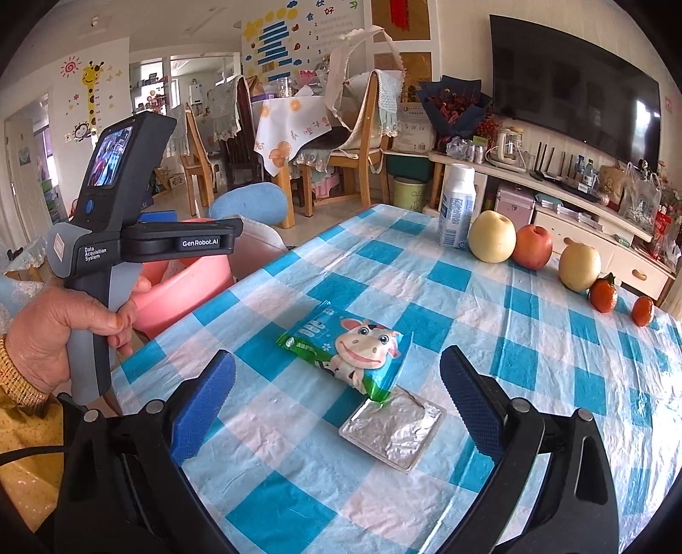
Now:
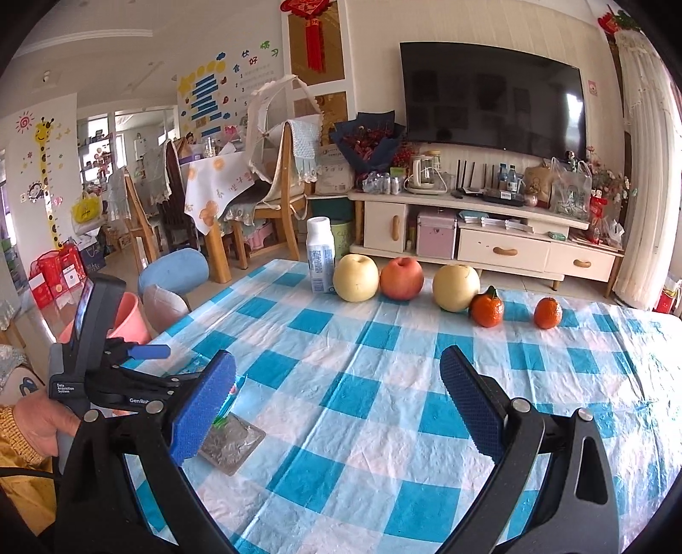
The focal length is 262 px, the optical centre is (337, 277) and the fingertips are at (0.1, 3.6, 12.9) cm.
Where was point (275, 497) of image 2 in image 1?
[461, 492]
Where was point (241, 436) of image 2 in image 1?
[417, 416]
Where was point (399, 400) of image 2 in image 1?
[556, 373]
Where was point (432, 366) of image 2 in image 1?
[572, 341]
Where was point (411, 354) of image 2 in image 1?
[554, 327]
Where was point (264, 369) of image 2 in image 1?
[416, 327]
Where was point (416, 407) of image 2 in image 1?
[569, 381]
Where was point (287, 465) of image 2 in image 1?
[470, 449]
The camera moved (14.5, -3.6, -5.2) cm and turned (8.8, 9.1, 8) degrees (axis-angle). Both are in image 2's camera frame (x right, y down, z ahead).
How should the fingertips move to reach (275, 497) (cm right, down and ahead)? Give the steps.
Same point in image 1: (461, 492)
Lens distortion: too large to triangulate
Estimated depth ≈ 16.3 cm
Right of the camera ≈ -5.4 cm
Down from the camera ≈ 19.3 cm
From the fingertips = (right, down, depth) - fingertips = (-5.4, 19.3, 16.3) - (0.1, 3.6, 12.9) = (-5.5, 15.7, 3.4) cm
Between the fingers? no
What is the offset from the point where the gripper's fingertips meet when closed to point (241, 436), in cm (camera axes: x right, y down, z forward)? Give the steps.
Same point in image 1: (417, 416)
Lens distortion: too large to triangulate
Estimated depth ≈ 21.4 cm
Right of the camera ≈ -9.5 cm
Down from the camera ≈ 15.9 cm
From the fingertips = (right, down, depth) - fingertips = (-9.5, 15.9, 21.4) - (0.1, 3.6, 12.9) = (-9.6, 12.3, 8.5) cm
Between the fingers? no
